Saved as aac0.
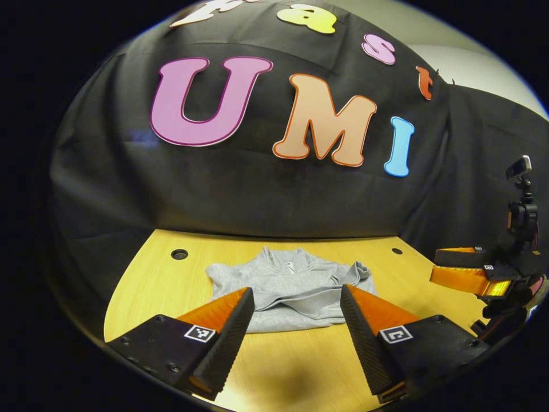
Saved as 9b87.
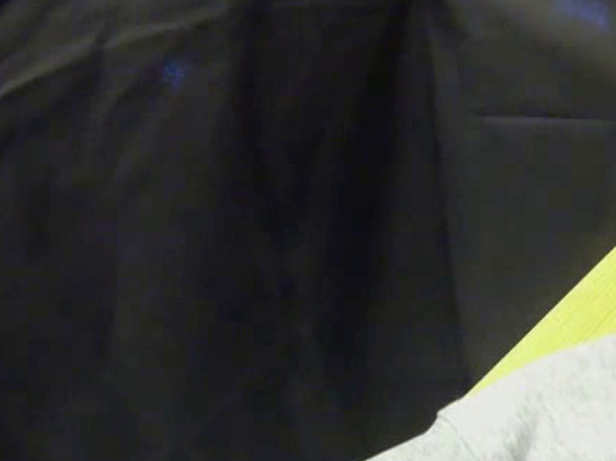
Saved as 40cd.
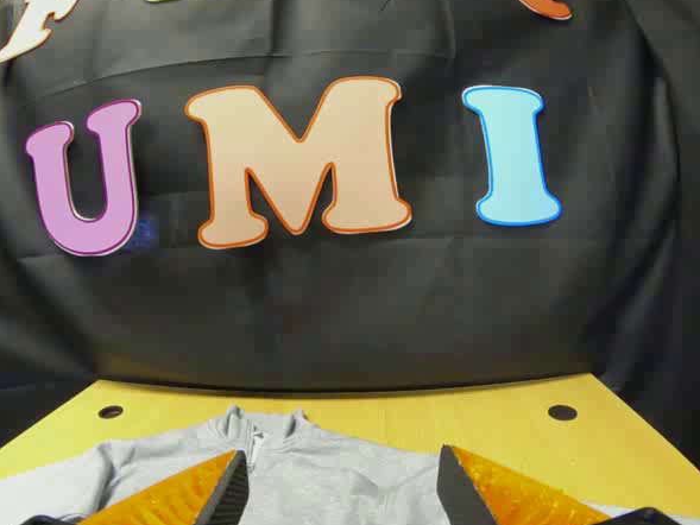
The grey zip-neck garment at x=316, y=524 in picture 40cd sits 0.342 m from the camera.
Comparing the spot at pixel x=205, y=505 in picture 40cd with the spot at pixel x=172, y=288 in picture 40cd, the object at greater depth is the spot at pixel x=172, y=288 in picture 40cd.
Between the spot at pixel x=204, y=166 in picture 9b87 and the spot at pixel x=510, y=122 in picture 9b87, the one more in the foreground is the spot at pixel x=204, y=166 in picture 9b87.
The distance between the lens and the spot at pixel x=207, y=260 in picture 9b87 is 0.427 m.
